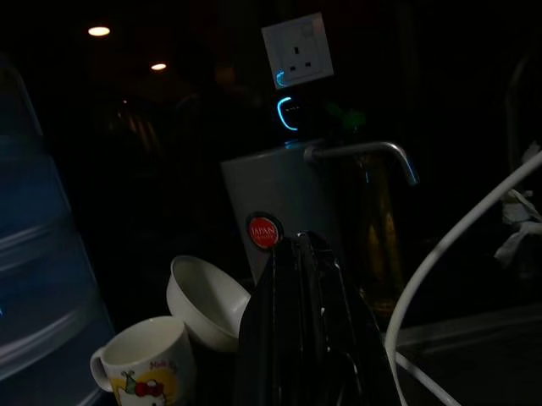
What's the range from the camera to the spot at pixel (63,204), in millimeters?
about 432 mm

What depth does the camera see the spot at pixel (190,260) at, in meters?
about 0.46 m

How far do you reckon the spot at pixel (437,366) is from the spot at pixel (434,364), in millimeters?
about 4 mm

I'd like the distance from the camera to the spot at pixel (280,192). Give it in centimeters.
about 35 cm

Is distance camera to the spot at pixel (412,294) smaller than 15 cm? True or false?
false

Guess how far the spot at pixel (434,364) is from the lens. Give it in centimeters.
about 39 cm

